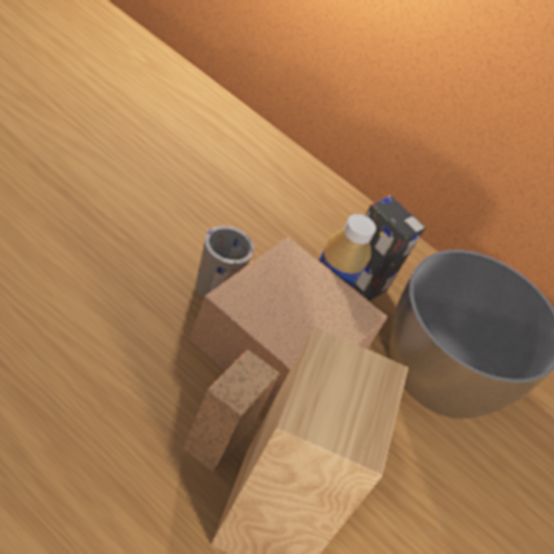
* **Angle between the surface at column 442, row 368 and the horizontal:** 87 degrees
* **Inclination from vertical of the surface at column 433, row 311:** 22 degrees
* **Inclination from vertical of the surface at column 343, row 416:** 90 degrees
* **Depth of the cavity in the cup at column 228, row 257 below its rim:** 0.07 m
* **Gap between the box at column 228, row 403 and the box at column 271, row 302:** 0.03 m
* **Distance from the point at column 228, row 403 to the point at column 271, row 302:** 0.15 m
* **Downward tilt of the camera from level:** 45 degrees
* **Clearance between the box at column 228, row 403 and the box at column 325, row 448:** 0.01 m
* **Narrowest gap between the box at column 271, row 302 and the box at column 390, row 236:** 0.07 m
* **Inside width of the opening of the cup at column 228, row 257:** 0.04 m
